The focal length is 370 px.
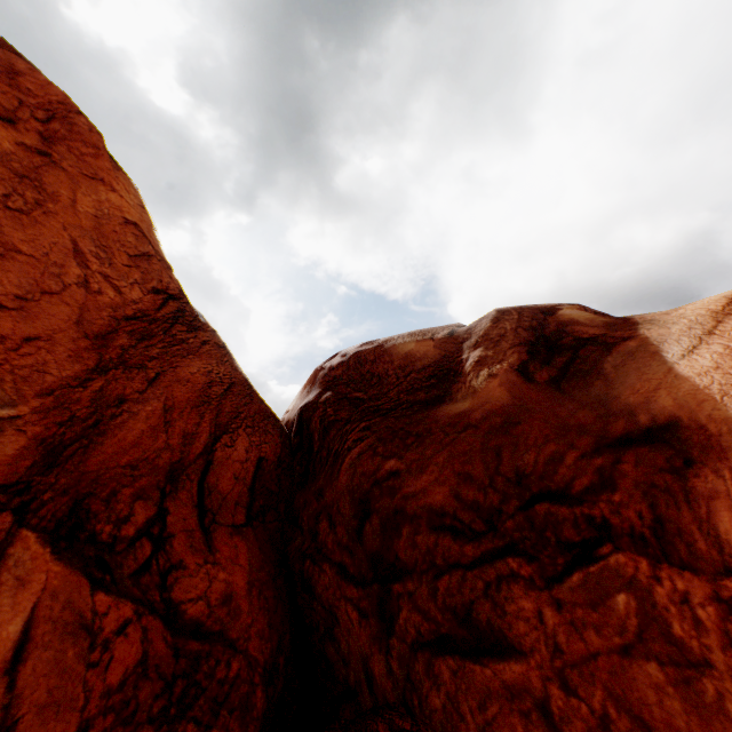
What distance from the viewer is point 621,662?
5.01 m

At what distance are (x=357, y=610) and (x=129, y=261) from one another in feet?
33.1

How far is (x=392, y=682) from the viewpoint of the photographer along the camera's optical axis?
23.4 ft

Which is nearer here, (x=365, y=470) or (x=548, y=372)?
(x=548, y=372)

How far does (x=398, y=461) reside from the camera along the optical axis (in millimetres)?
9109

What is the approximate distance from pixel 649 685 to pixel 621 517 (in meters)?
2.07

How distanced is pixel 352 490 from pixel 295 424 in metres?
4.07

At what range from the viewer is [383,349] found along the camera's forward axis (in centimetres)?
1315

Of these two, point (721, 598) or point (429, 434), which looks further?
point (429, 434)

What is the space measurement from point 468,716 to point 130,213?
43.5 feet

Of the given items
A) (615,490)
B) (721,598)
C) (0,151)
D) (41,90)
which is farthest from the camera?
(41,90)

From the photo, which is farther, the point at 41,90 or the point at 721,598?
the point at 41,90

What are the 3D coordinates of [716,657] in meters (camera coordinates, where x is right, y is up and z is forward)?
(4.33, -3.60, 4.52)

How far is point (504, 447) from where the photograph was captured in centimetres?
767

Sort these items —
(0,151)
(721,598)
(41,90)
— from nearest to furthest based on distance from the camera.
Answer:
1. (721,598)
2. (0,151)
3. (41,90)

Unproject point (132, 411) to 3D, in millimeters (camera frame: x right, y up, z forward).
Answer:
(-4985, -963, 7801)

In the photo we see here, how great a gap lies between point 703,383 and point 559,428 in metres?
2.41

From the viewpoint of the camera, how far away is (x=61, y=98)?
891 cm

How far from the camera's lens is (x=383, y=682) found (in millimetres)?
7273

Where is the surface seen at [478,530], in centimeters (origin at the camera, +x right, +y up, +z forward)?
(217, -316, 705)

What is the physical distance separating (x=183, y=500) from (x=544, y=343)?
30.8 feet

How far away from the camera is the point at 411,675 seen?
6.89 metres

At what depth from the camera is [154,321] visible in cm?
944
